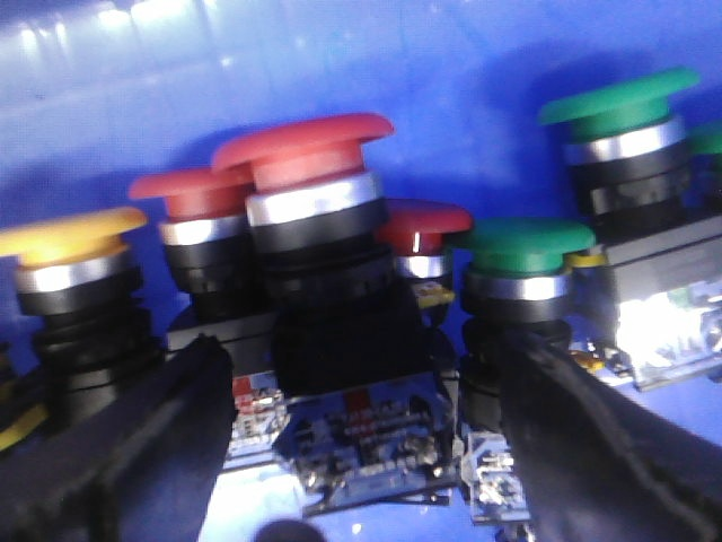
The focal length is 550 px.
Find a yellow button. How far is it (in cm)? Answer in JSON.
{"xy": [76, 237], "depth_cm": 12.2}
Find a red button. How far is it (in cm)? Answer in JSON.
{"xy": [319, 149], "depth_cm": 10.9}
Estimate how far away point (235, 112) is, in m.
0.153
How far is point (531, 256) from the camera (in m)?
0.135
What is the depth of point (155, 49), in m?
0.149
